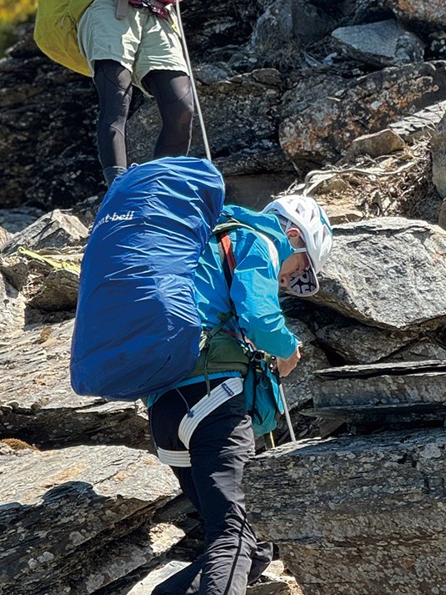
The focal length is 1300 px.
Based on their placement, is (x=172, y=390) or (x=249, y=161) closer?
(x=172, y=390)

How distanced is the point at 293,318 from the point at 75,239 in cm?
392

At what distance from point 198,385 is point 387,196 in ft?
18.5

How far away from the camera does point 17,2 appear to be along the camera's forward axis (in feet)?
98.8

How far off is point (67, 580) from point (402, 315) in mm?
3077

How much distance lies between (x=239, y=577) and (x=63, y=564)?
1457mm

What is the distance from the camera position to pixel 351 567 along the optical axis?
6881 mm

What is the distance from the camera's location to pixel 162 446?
7957mm

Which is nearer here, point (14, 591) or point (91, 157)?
point (14, 591)

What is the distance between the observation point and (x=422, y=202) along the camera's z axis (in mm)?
13006

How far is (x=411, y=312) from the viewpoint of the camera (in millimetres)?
9578

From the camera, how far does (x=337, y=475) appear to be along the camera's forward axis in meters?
6.80

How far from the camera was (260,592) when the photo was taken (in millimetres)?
8675

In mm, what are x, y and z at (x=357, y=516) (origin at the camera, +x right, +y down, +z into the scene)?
(693, 1131, 6668)

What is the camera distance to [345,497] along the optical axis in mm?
6715

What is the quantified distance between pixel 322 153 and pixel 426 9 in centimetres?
262

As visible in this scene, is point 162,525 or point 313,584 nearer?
point 313,584

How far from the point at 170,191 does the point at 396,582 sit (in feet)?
8.98

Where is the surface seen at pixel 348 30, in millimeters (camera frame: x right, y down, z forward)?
(1586, -3380, 16441)

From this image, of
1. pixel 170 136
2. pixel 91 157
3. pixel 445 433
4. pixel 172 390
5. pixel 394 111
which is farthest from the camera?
pixel 91 157

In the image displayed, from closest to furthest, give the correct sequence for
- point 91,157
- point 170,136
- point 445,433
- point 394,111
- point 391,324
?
point 445,433, point 391,324, point 170,136, point 394,111, point 91,157

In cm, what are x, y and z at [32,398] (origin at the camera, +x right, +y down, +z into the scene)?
(-145, 77, 998)

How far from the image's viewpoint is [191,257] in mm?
7759
